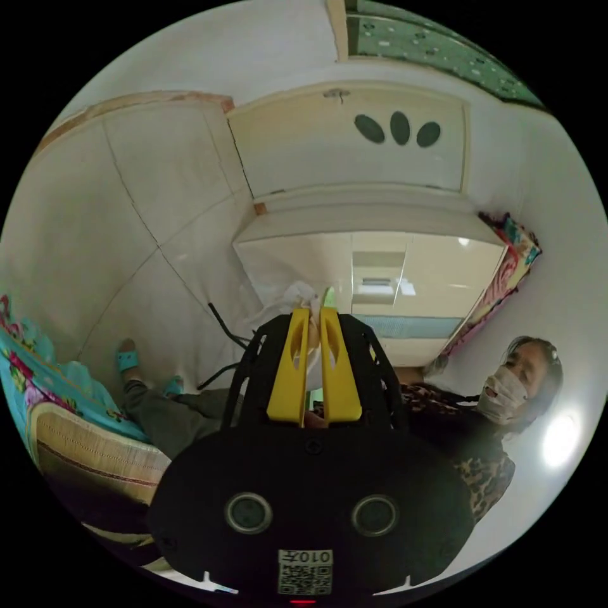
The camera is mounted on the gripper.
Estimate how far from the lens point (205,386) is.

111.8 cm.

